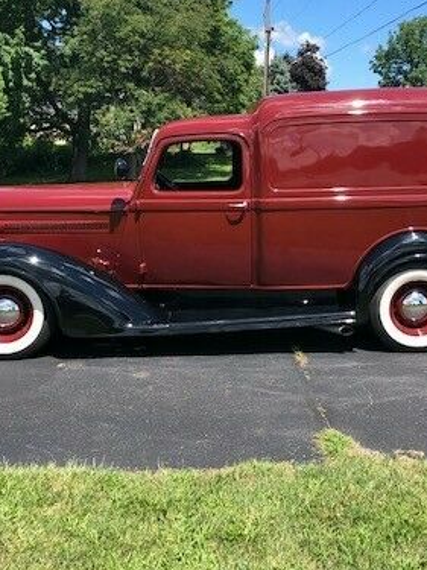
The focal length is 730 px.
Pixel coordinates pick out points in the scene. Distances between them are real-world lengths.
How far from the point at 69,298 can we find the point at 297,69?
32.1 metres

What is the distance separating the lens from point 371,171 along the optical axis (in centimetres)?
570

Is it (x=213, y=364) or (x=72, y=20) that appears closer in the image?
(x=213, y=364)

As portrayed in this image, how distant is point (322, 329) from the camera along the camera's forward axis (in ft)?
21.5

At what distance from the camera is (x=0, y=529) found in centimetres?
316

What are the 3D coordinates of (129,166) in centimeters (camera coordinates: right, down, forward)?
(-72, -102, 623)

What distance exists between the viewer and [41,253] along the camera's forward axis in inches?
229

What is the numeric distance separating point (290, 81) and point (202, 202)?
3904cm

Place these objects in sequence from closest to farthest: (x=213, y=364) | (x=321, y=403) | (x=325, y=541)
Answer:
(x=325, y=541) < (x=321, y=403) < (x=213, y=364)

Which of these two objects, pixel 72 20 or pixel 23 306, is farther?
pixel 72 20

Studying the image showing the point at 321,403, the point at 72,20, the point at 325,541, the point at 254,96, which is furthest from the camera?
the point at 254,96

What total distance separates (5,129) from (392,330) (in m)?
24.8

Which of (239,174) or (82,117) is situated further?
(82,117)

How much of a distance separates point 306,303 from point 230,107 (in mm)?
22378

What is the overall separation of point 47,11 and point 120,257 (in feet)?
76.1

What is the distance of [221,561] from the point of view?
2883 mm

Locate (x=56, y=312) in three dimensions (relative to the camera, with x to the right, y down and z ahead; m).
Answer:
(-1.22, 0.21, 5.71)

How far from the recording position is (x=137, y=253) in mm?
6046

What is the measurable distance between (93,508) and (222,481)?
25.0 inches

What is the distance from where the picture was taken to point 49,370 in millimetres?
5547

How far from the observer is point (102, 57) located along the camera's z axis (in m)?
21.5

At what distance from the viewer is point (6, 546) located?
3046 millimetres

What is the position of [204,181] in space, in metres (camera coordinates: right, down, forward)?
(-0.07, -0.86, 6.00)
